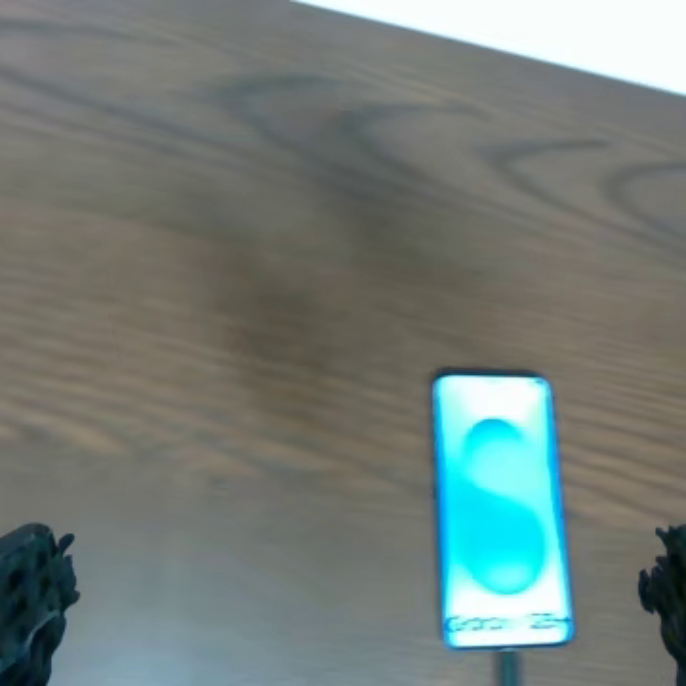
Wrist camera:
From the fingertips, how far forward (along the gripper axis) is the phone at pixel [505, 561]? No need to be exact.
0.19 meters or so.
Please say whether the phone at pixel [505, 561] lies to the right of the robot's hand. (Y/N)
Y
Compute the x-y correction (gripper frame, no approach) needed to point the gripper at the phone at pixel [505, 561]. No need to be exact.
Shift 0.09 meters to the right and 0.20 meters down.
